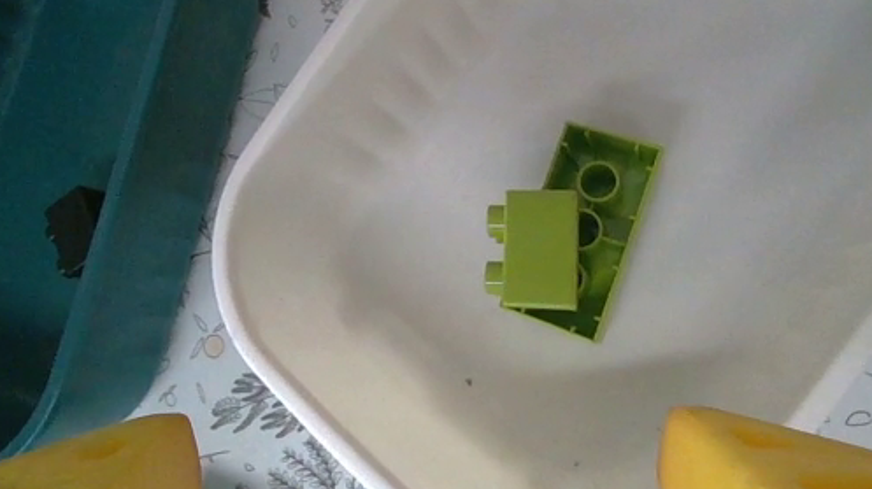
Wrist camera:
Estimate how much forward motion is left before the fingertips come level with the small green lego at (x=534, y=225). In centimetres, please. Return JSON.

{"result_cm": 9.4}

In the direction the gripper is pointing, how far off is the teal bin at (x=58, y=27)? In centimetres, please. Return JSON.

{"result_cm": 27.2}

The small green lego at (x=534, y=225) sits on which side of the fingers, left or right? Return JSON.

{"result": "right"}

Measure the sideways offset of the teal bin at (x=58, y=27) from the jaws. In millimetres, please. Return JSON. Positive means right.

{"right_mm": -179}

